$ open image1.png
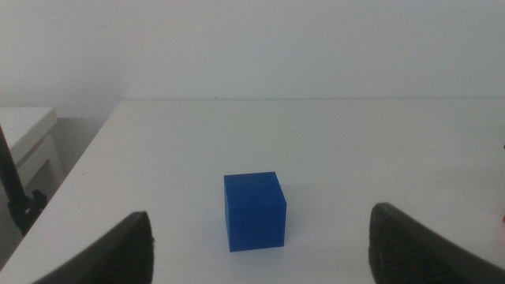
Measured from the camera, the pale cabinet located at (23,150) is 20.4 inches away.
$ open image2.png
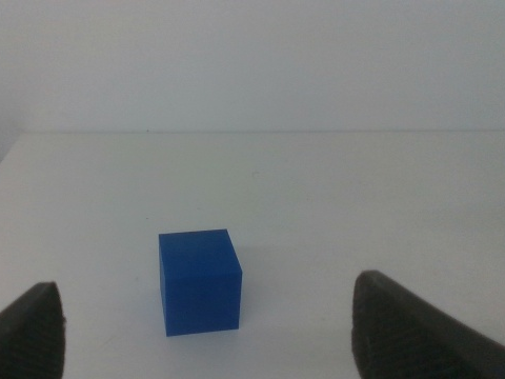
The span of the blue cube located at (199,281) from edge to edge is 2.1 inches.
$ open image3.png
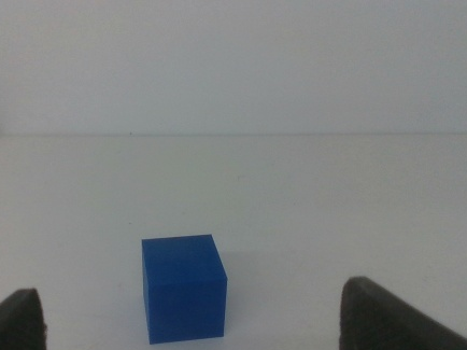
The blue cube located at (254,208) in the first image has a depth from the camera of 12.0 inches.
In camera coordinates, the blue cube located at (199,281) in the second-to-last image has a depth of 12.1 inches.
